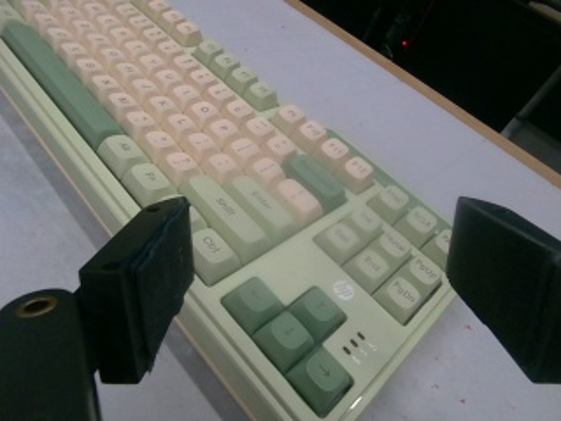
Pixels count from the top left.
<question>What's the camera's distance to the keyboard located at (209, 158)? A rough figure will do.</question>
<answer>8 in.</answer>
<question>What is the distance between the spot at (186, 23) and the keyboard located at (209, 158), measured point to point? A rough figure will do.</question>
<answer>6 in.</answer>
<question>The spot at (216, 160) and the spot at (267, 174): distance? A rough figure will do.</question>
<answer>1 in.</answer>
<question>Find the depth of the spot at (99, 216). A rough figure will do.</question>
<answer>7 in.</answer>
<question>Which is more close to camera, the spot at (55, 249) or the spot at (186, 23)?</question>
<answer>The spot at (55, 249).</answer>
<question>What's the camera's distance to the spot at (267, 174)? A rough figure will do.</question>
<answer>8 in.</answer>
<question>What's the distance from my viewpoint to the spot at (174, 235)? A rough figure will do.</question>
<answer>3 in.</answer>
